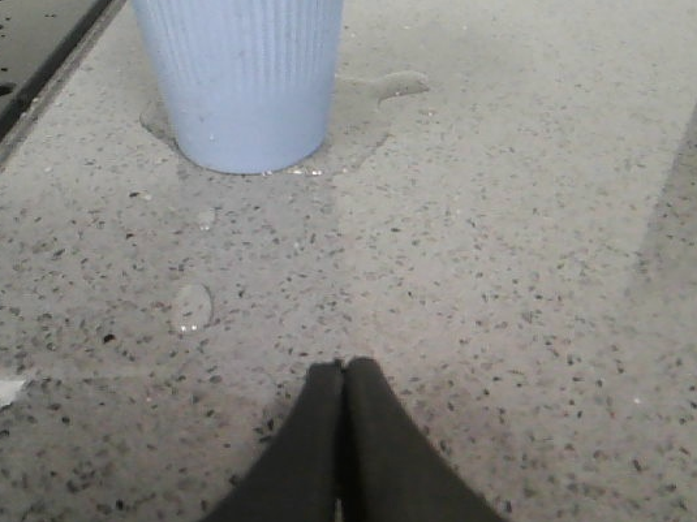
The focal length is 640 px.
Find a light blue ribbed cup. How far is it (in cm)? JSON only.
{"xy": [239, 46], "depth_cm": 19.3}
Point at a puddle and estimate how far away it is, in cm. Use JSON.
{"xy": [378, 93], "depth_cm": 28.5}
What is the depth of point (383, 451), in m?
0.079
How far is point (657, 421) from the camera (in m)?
0.160
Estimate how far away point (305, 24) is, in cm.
19.6
